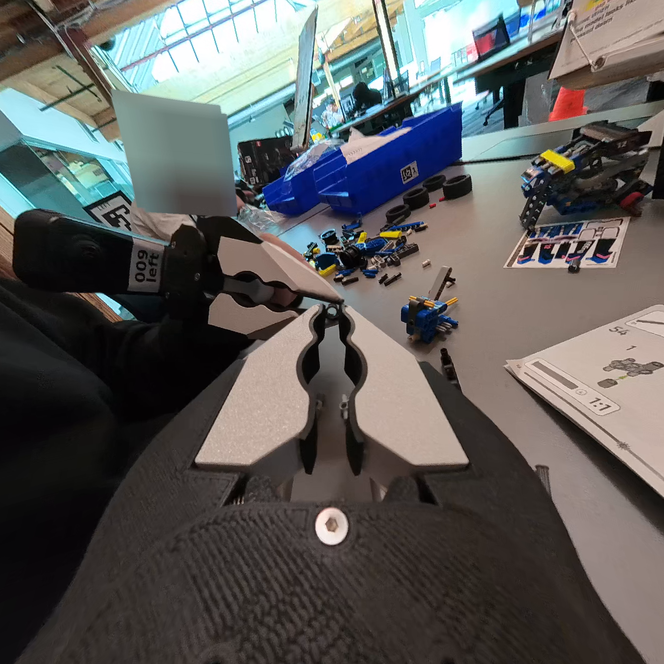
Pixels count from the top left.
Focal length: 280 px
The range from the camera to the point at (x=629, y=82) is 268.9 cm.
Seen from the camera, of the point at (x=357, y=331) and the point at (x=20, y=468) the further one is the point at (x=20, y=468).
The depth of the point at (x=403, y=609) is 4.1 cm.
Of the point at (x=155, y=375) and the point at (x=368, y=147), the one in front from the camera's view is the point at (x=155, y=375).
